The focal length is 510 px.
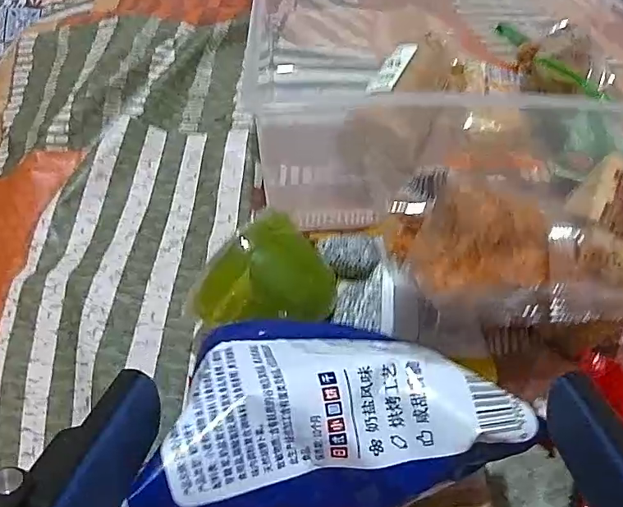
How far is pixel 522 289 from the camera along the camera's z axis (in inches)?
5.06

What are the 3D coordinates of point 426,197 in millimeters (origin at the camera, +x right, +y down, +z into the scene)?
(37, -18, 159)

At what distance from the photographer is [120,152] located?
251 millimetres

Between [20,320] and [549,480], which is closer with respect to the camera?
[549,480]

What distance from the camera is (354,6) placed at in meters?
0.29

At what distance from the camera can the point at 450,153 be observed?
19.7 centimetres

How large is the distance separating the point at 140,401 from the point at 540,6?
0.33 m

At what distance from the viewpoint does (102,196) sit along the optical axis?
239mm

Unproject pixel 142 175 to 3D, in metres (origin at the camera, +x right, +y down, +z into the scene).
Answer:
(-0.089, -0.040, 0.253)

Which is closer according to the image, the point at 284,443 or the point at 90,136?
the point at 284,443

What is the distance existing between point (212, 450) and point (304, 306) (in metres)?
0.08

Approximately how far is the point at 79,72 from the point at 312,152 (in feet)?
0.67

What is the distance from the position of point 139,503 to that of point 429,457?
67 millimetres

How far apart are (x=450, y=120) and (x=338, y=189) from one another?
56 millimetres

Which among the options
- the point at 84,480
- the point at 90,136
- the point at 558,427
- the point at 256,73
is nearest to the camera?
the point at 84,480

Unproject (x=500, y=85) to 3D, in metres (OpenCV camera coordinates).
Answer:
(0.109, -0.098, 0.269)

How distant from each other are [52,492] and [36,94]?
0.32 m

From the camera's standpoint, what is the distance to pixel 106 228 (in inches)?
8.99

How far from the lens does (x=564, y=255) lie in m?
0.13

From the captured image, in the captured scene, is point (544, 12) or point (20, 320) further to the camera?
point (544, 12)

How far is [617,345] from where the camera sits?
0.576 feet

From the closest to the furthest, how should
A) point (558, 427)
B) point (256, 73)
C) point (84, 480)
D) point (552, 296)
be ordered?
point (84, 480) → point (558, 427) → point (552, 296) → point (256, 73)

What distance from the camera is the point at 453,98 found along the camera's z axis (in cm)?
17.6
